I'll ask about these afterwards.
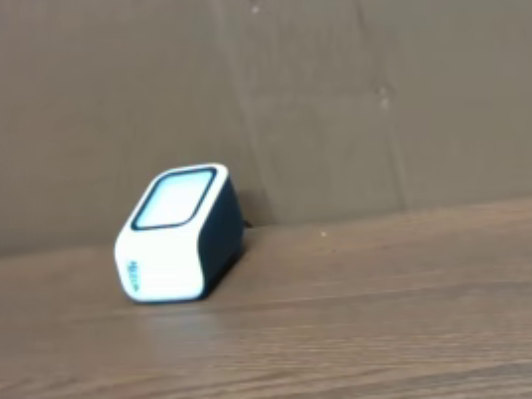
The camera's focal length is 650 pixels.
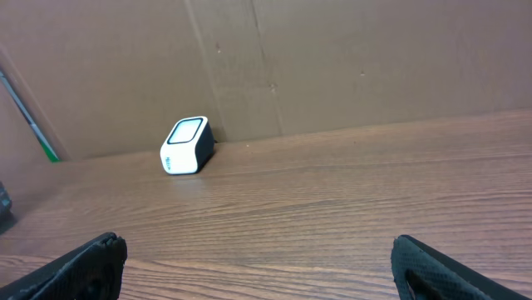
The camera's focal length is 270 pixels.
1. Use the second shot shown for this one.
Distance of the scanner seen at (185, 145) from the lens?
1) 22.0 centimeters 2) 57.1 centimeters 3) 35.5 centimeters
2
